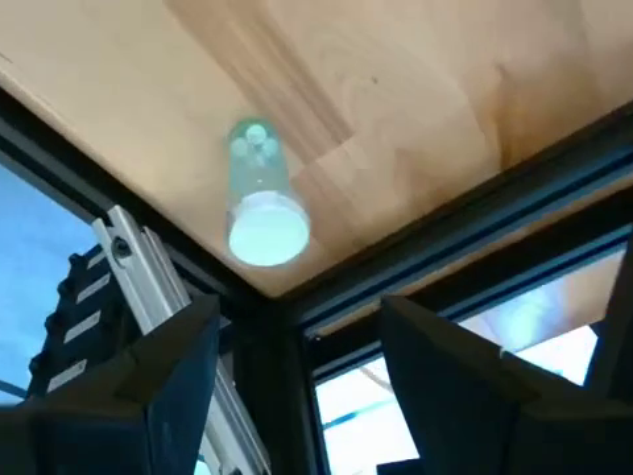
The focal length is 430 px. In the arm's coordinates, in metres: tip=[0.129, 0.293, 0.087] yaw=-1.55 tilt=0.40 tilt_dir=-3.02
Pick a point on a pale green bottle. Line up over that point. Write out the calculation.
Pale green bottle: at (261, 198)
Where the gripper would land: (297, 231)
Gap right in the image ≈ -0.011 m
Gap up in the image ≈ 0.009 m
Image right, in the arm's axes = (cos(yaw), sin(yaw)) = (cos(-1.55), sin(-1.55)) = (0.021, -1.000)
Image up, in the arm's axes = (-sin(yaw), cos(yaw)) = (1.000, 0.021)
Move = gap right × image right + gap up × image up = -0.011 × (0.021, -1.000) + 0.009 × (1.000, 0.021) = (0.009, 0.011) m
Goal = tip + move = (0.129, 0.293) + (0.009, 0.011) = (0.138, 0.304) m
Length of the move = √(0.009² + 0.011²) = 0.014 m
Lined up already (within 0.02 m)? 0.014 < 0.02, so yes
